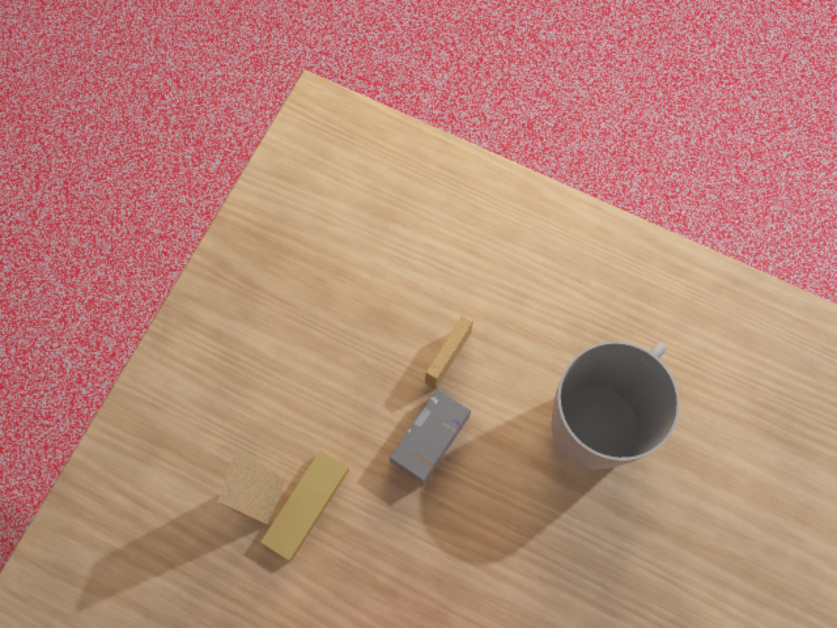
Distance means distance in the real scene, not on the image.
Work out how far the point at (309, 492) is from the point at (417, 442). 10.4 cm
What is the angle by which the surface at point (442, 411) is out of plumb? 90 degrees
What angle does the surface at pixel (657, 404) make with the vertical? 5 degrees
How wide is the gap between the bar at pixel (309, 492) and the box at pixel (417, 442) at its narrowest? 3.7 cm
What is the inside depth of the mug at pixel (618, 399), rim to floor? 10.9 cm
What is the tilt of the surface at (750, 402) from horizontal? 0 degrees
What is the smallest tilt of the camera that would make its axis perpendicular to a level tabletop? 18 degrees
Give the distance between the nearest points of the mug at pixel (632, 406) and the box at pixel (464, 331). 9.6 cm
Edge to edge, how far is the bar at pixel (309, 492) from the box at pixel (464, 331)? 10.4 cm
